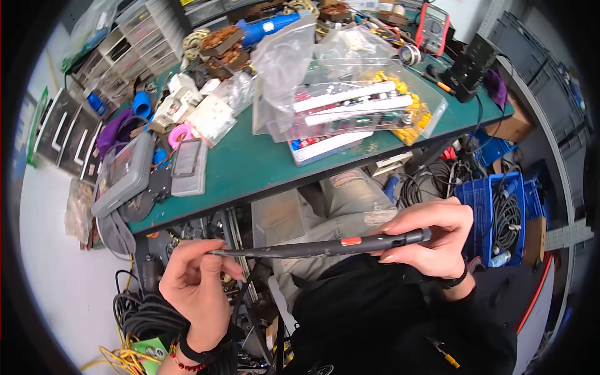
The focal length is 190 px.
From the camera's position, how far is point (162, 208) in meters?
0.281

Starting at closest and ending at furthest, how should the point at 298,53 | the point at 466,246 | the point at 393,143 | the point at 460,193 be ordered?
the point at 298,53 < the point at 393,143 < the point at 466,246 < the point at 460,193

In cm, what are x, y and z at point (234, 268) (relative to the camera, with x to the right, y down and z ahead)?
(-7.2, 8.8, 17.4)

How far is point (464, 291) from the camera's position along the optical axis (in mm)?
220

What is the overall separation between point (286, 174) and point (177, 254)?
0.196 meters

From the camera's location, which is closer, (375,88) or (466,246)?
(375,88)

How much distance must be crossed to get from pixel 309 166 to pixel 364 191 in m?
0.264

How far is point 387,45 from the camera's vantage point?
11.97 inches

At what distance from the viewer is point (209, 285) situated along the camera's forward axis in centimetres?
14.6

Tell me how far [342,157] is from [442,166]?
107.0cm

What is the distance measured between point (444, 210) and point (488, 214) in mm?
985

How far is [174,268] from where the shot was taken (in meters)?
0.129

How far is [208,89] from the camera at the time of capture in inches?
13.48

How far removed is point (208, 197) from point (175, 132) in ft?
0.516

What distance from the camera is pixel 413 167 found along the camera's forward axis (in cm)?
102.8

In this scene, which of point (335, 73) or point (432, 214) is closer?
point (432, 214)

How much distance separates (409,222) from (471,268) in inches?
37.86

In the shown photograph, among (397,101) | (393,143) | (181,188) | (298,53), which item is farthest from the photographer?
(393,143)

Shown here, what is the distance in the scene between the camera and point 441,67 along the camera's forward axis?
1.195 ft

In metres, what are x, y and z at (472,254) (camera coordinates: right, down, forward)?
(0.960, 0.412, 0.740)

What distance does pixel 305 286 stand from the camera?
38.5 cm

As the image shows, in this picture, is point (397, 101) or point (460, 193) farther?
point (460, 193)

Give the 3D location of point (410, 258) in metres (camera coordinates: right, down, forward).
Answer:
(0.086, 0.062, 0.133)
